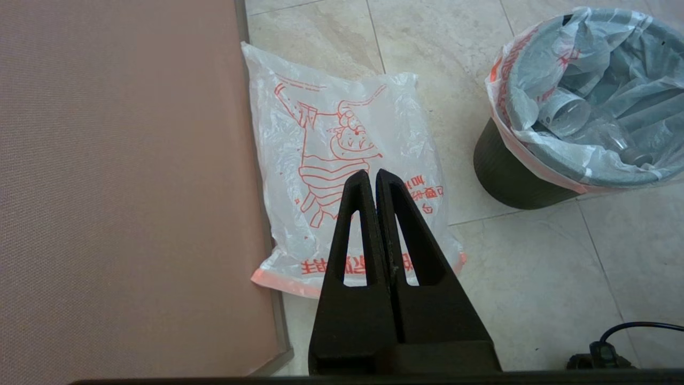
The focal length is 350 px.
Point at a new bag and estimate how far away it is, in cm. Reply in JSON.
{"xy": [342, 144], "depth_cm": 66.6}
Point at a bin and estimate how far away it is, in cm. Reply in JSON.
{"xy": [507, 176], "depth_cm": 60.9}
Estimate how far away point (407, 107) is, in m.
0.74
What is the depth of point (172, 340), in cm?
35.2
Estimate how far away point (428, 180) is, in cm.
64.1
